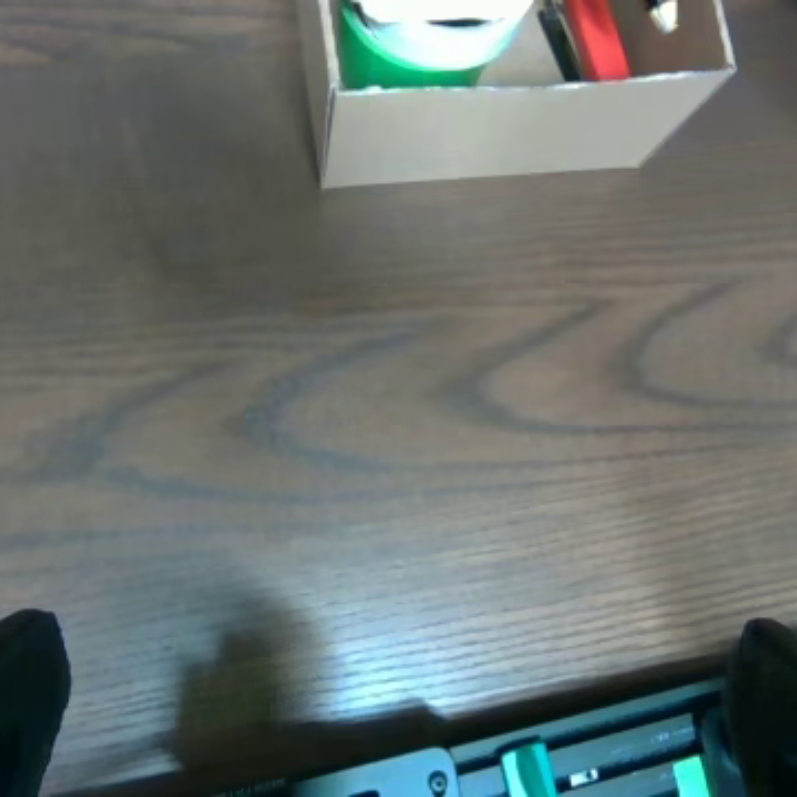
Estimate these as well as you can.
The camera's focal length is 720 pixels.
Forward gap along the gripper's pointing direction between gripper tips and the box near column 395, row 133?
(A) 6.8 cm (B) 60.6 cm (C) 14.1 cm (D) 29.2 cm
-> (D) 29.2 cm
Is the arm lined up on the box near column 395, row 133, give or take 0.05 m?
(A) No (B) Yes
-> (B) Yes
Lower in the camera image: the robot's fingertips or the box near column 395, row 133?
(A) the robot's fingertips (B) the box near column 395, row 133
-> (A) the robot's fingertips
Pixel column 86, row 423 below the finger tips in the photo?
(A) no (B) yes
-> (A) no
